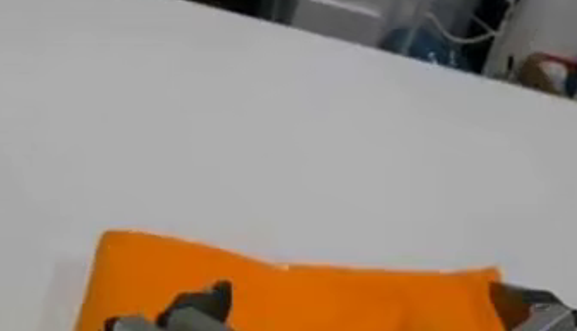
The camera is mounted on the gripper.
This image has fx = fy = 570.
Could you check which is nearer to the camera, the point at (x=378, y=276) or the point at (x=447, y=93)?
Answer: the point at (x=378, y=276)
I'd like the distance from the camera to the point at (x=258, y=215).
Answer: roughly 39.1 cm
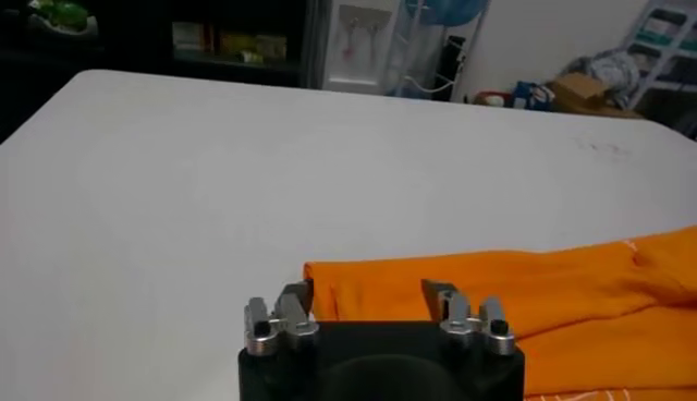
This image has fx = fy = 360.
Could you check which is nearer to the camera, the point at (x=22, y=209) or the point at (x=468, y=77)?
Answer: the point at (x=22, y=209)
I'd like the distance from the camera to the point at (x=551, y=335).
Answer: roughly 28.5 cm
